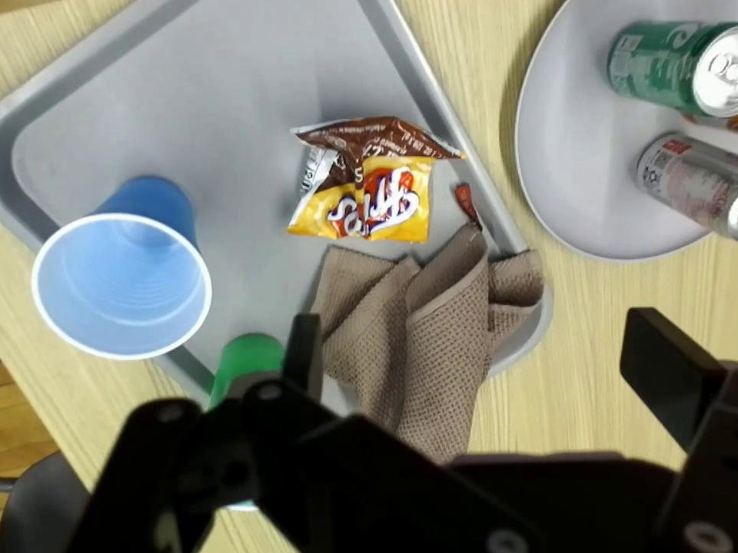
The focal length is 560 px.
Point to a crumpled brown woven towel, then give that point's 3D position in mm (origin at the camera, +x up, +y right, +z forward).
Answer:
(443, 361), at (-64, 56, 426)

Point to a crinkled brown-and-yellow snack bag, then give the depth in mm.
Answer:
(362, 184), 375 mm

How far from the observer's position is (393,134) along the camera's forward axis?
36.8 cm

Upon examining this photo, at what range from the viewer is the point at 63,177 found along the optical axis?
39.0 centimetres

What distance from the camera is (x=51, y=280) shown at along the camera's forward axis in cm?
31.4

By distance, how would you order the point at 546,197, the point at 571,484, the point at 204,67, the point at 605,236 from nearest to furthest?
the point at 571,484
the point at 204,67
the point at 546,197
the point at 605,236

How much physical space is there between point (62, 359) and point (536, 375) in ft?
1.417

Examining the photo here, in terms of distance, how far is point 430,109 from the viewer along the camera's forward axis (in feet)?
1.355

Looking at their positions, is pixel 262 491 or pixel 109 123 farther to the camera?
pixel 109 123

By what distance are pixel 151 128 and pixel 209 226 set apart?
0.265ft

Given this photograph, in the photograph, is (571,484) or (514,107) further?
(514,107)

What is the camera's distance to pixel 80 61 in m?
0.348

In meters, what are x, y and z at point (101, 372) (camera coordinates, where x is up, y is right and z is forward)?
(-0.079, -0.222, 0.465)

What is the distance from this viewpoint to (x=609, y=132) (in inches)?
18.14

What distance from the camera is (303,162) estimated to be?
0.420 meters

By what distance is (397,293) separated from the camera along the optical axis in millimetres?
465

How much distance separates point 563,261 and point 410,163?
7.42 inches

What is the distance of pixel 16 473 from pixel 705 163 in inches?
61.59

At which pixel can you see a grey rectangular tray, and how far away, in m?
(239, 100), 0.391 m

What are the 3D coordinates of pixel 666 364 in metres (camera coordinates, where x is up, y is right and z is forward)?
(-0.021, 0.072, 0.136)
